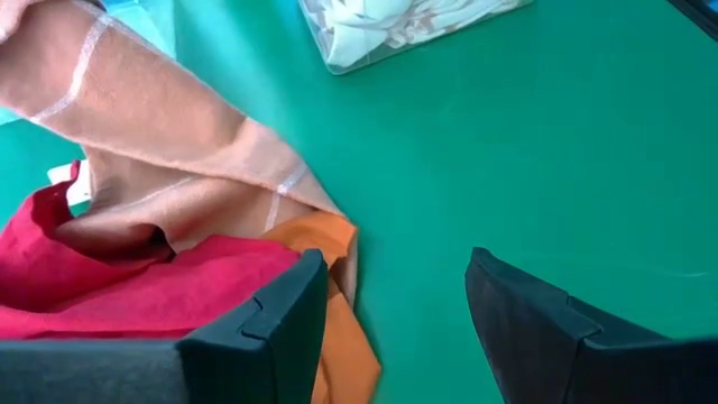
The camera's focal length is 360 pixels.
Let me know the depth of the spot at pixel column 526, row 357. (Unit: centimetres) 7.3 cm.
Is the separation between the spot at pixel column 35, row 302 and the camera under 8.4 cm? No.
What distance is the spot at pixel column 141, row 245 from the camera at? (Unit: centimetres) 23.9 cm.
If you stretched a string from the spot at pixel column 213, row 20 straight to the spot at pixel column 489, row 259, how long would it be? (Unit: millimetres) 428 mm.
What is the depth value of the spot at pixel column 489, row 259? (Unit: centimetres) 9.7 cm.
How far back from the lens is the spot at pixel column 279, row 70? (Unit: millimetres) 352 mm.
